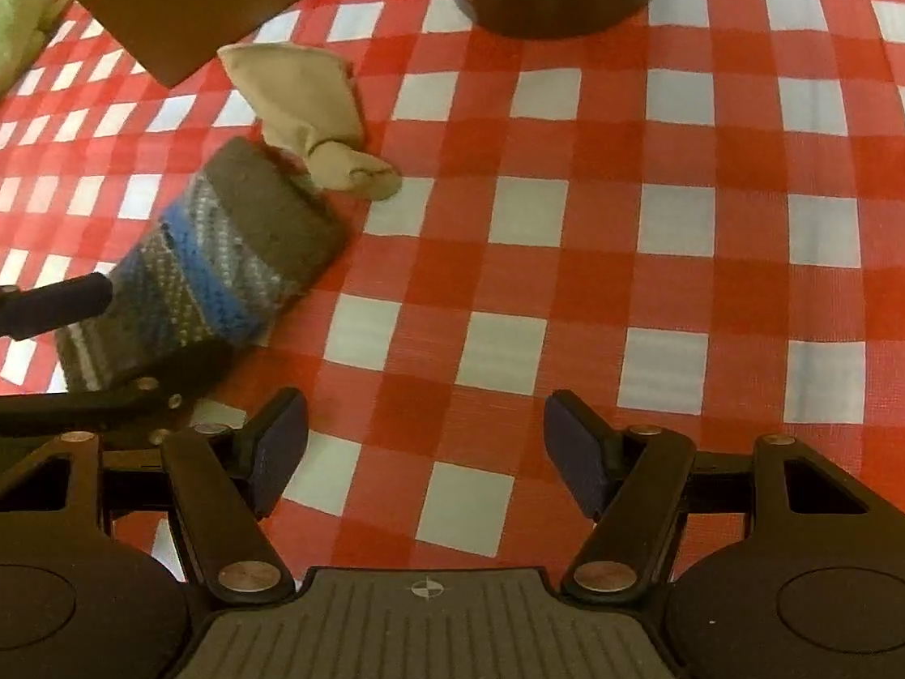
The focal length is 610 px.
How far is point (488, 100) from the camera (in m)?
0.254
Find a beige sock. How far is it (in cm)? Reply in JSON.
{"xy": [299, 92], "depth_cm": 25.2}
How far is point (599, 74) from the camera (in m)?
0.240
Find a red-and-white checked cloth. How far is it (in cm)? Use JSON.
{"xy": [722, 217], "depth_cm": 19.7}
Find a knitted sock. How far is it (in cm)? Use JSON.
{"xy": [241, 242], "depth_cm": 23.8}
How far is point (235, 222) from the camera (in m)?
0.245
